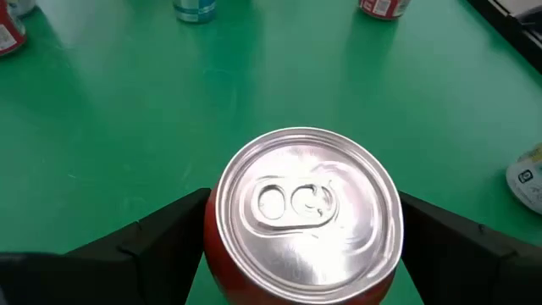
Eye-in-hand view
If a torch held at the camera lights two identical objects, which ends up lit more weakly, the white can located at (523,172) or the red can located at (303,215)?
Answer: the white can
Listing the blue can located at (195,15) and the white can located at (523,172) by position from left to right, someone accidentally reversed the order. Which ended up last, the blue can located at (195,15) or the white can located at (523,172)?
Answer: the blue can
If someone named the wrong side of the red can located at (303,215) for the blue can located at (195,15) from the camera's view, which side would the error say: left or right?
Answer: right
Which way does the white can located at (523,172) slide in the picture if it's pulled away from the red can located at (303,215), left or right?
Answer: right
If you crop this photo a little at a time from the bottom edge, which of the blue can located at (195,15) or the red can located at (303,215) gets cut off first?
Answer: the red can
